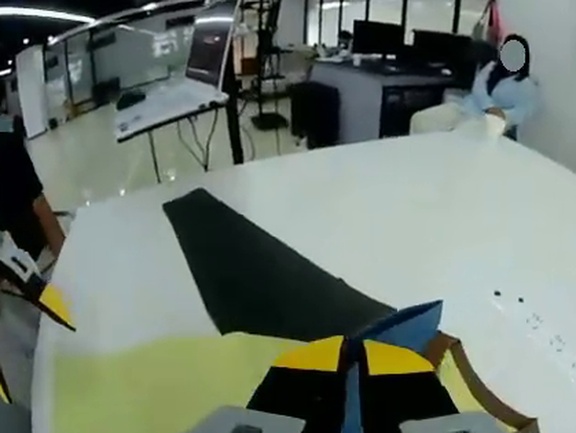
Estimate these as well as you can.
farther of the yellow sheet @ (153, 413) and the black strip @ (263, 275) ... the black strip
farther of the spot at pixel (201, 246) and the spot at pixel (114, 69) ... the spot at pixel (114, 69)
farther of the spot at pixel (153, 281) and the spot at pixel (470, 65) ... the spot at pixel (470, 65)
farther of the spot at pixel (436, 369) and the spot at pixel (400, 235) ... the spot at pixel (400, 235)
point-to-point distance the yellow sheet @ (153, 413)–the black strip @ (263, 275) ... 8in
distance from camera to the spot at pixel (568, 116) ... 53in
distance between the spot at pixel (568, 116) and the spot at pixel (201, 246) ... 99in
